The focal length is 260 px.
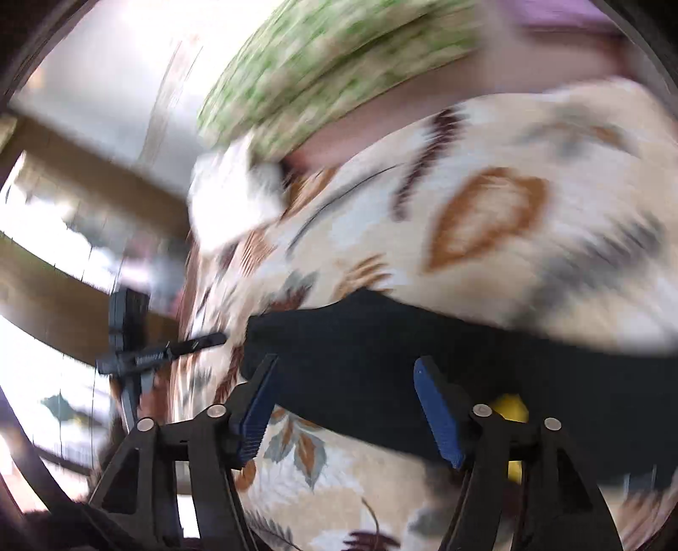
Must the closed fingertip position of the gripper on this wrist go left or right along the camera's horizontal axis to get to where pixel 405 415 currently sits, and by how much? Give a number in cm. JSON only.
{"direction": "right", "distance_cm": 5.2}

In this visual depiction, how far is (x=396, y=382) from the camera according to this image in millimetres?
229

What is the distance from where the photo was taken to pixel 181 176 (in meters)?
1.07

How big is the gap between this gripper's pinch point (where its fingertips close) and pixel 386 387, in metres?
0.12

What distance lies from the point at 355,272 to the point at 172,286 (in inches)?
45.29

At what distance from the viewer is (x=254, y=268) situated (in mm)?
547

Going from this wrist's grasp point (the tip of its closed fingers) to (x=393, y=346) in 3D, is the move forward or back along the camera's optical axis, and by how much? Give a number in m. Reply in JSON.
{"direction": "forward", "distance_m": 0.116}

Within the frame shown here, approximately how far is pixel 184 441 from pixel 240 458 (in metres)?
0.02

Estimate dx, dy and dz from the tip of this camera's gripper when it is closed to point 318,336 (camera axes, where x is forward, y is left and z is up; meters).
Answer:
(0.181, 0.035, -0.018)

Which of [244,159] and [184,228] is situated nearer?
[244,159]

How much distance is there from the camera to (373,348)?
258 millimetres

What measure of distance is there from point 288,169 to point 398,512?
0.64m

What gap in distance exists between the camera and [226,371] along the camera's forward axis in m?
0.46

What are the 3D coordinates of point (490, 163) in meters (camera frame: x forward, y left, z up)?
(0.245, -0.169, 0.150)

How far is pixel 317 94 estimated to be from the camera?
308 millimetres

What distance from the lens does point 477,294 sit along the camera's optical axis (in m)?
0.21

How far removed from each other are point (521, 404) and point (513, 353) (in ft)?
0.14

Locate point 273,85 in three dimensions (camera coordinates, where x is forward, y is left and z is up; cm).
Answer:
(26.0, 9.8, 27.8)

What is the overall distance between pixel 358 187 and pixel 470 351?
0.31 metres

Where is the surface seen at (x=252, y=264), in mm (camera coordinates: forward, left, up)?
(565, 212, 62)

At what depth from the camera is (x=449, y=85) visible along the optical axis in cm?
27.4

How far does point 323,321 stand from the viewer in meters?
0.31

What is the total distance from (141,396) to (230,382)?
22.2cm

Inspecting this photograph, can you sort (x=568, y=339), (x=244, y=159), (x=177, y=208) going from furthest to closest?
(x=177, y=208) > (x=244, y=159) > (x=568, y=339)

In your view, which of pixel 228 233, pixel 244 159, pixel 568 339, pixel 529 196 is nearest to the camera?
pixel 568 339

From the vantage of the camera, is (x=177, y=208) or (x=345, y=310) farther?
(x=177, y=208)
